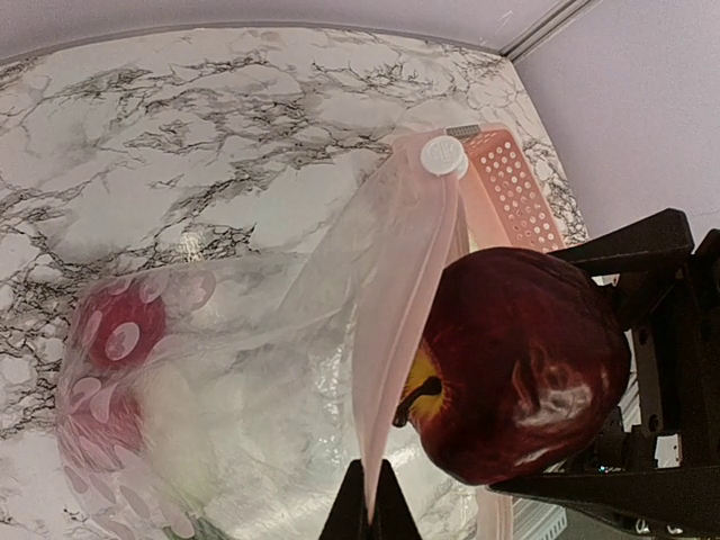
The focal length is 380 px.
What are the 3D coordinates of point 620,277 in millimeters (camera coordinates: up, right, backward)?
(0, 108, -138)

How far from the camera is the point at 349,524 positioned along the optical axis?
0.063m

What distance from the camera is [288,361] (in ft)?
1.135

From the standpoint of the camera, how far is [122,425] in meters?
0.258

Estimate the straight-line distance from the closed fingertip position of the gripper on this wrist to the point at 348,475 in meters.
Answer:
0.013

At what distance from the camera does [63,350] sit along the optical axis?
0.831ft

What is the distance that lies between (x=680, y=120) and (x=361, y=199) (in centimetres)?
57.0

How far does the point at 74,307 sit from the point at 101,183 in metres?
0.120

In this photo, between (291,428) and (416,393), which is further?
(291,428)

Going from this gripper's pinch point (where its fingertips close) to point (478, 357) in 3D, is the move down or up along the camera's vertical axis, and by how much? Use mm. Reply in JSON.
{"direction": "up", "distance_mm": 34}

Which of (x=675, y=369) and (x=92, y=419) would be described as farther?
(x=92, y=419)

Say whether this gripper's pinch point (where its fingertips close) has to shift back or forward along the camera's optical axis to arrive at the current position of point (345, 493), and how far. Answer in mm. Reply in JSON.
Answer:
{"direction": "back", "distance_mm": 19}

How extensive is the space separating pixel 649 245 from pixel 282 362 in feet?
1.013

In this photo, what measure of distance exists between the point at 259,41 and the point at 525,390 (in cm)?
49.4

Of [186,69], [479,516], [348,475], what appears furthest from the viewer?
[479,516]

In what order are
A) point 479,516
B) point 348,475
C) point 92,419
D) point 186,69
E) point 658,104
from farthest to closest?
point 658,104
point 479,516
point 186,69
point 92,419
point 348,475

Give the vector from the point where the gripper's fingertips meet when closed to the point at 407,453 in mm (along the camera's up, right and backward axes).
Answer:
(-137, 43, -285)

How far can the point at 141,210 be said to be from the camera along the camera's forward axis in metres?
0.310

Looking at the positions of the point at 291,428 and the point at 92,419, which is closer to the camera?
the point at 92,419

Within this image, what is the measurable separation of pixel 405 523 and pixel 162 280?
1.027 ft

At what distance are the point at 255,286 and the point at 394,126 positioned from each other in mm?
277

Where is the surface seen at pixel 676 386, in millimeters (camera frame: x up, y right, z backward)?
(-44, 124, -113)

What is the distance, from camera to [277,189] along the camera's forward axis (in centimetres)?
37.8

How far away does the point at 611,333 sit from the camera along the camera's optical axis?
0.282ft

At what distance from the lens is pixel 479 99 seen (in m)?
0.574

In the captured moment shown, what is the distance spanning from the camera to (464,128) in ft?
1.325

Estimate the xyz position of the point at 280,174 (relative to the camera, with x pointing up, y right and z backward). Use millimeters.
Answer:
(108, -91, -383)
